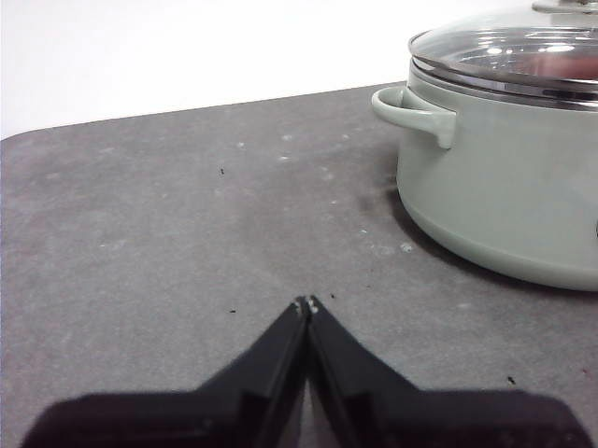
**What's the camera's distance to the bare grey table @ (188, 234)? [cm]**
39.6

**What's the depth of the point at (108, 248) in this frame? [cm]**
38.3

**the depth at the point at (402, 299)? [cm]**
30.6

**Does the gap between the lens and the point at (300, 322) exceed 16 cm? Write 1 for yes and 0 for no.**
0

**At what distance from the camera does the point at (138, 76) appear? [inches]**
27.4

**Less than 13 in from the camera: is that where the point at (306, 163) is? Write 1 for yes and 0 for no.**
0

